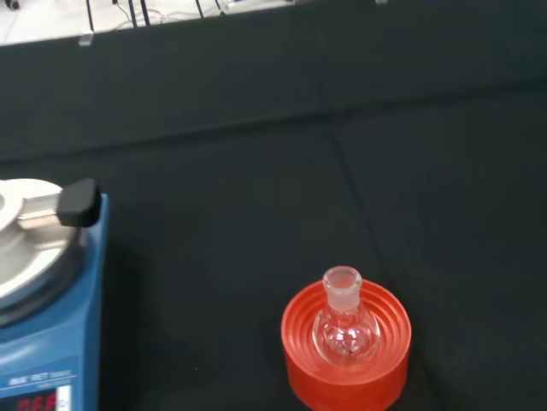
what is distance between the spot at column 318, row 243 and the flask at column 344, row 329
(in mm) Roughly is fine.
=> about 144 millimeters
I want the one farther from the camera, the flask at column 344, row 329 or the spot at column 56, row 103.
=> the spot at column 56, row 103
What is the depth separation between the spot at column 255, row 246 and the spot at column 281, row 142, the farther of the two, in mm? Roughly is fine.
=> about 116 millimeters
